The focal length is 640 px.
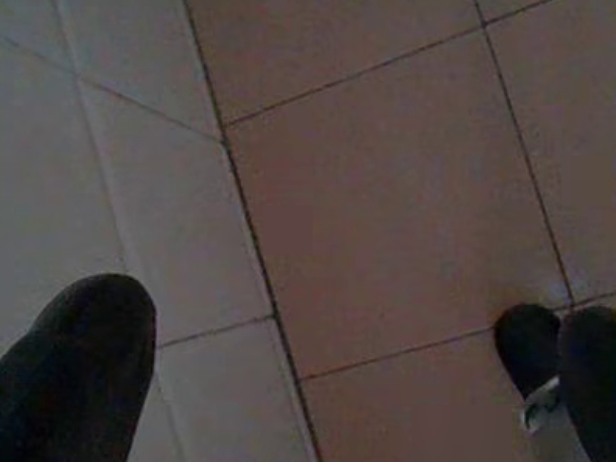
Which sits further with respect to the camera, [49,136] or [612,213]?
[612,213]

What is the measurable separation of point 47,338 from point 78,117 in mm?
388

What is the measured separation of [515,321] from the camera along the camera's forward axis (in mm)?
614

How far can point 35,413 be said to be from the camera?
6.5cm

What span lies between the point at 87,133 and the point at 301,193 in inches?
11.20

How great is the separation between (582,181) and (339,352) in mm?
296

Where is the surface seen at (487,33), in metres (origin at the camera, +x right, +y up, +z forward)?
(0.178, 0.195, 0.638)

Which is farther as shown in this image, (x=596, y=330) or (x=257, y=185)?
(x=257, y=185)

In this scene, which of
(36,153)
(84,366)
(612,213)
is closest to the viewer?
(84,366)

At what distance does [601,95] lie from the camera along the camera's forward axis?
1.987 ft

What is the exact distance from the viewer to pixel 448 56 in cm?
64.6

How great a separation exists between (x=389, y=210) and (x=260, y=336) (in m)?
0.18

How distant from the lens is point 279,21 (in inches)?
27.41

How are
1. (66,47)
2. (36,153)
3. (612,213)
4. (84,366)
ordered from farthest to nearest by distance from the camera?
1. (612,213)
2. (66,47)
3. (36,153)
4. (84,366)

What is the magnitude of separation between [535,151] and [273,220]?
27.8cm

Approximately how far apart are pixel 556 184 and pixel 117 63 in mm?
414

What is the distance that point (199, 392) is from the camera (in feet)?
1.58

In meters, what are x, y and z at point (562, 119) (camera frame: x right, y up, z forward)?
(0.245, 0.108, 0.614)

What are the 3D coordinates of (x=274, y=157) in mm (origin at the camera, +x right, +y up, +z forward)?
(-37, 78, 693)

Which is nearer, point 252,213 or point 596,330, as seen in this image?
point 596,330

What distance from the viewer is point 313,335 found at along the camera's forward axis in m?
0.67

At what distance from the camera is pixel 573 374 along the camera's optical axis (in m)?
0.10

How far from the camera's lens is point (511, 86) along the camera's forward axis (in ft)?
2.06
